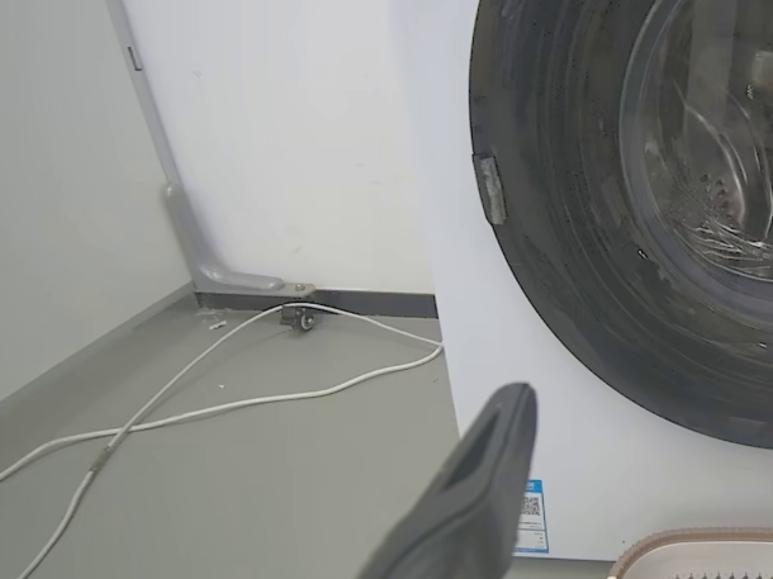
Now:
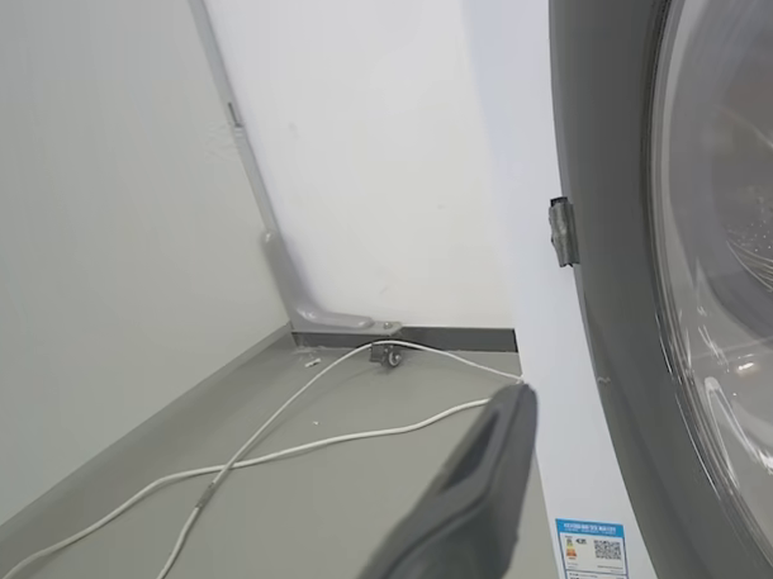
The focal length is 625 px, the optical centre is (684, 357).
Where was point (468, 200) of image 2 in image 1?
[388, 161]
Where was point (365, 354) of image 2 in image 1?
[275, 316]
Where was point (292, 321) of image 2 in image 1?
[194, 280]
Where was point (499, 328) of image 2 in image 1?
[419, 293]
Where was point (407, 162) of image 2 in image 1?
[323, 118]
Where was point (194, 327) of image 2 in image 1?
[86, 283]
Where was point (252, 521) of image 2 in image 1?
[152, 485]
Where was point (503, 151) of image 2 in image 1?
[425, 105]
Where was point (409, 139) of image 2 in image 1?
[326, 94]
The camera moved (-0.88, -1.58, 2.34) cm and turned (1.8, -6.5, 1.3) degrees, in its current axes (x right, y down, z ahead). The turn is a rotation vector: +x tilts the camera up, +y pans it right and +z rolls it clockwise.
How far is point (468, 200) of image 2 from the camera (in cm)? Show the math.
Match in image 1: (388, 161)
Lens distortion: small
Corrected for the turn = (388, 161) rotated by (-1.8, 6.5, -1.3) degrees = (469, 196)
Parallax in y = 196 − 200 = -4 px, too small to triangulate
Depth ≈ 108.1 cm
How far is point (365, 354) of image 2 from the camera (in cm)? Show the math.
Match in image 1: (275, 316)
Lens distortion: small
Corrected for the turn = (275, 316) rotated by (-1.8, 6.5, -1.3) degrees = (370, 346)
Parallax in y = 346 − 354 = -8 px, too small to triangulate
Depth ≈ 123.6 cm
